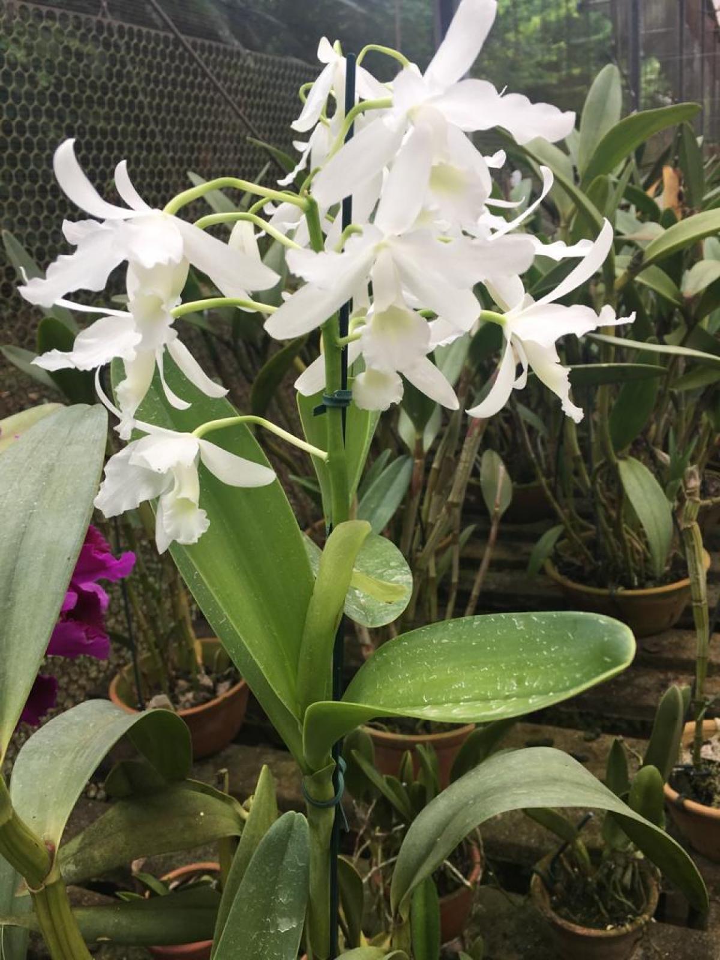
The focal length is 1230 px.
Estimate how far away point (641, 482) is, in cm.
110.7
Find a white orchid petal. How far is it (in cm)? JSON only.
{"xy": [406, 182], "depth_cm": 48.1}
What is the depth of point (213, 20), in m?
1.259
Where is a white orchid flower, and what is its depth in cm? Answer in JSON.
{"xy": [132, 241], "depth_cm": 49.9}
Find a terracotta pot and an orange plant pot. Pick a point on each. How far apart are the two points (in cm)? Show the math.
Terracotta pot: at (629, 602), depth ≈ 126.1 cm
Orange plant pot: at (201, 717), depth ≈ 111.8 cm
Difference across the image ≈ 43.0 cm
Depth difference = 126.1 - 111.8 = 14.3 cm
Straight-line distance = √(difference across the image² + depth difference²) = √(43.0² + 14.3²) = 45.3 cm
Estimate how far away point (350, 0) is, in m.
1.426
